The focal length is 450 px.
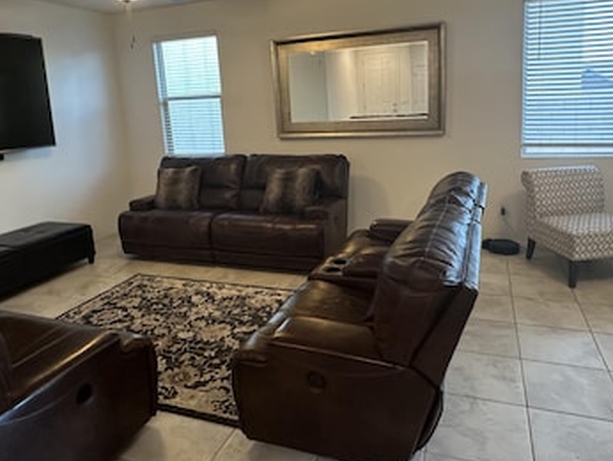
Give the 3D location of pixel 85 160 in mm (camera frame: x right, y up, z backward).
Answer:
(-2489, 821, -5033)

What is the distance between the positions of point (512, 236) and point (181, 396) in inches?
131

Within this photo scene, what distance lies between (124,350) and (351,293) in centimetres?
112

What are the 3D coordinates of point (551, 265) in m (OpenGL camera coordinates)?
(2.07, -0.26, -3.83)

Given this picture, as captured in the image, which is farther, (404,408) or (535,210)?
(535,210)

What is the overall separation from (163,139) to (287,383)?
435 centimetres

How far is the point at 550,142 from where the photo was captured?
3994mm

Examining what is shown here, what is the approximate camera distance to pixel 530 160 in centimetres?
404

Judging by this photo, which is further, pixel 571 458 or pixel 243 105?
pixel 243 105

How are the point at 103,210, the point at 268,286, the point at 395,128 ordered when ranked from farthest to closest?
the point at 103,210
the point at 395,128
the point at 268,286

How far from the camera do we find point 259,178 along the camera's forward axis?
4.60 metres

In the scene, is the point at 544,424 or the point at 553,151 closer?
the point at 544,424

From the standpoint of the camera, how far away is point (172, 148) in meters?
5.45

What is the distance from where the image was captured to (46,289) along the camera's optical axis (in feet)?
12.5

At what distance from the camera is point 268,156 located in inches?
181

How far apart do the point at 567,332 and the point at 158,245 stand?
3408mm

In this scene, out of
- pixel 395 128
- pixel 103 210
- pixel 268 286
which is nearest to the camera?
pixel 268 286

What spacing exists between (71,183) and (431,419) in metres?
4.51

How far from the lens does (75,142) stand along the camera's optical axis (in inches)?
192

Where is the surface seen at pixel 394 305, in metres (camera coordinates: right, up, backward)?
(0.30, -0.24, -1.56)

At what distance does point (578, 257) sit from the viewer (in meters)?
3.28

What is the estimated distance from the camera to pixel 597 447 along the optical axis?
6.33 feet

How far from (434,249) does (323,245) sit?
2244 mm
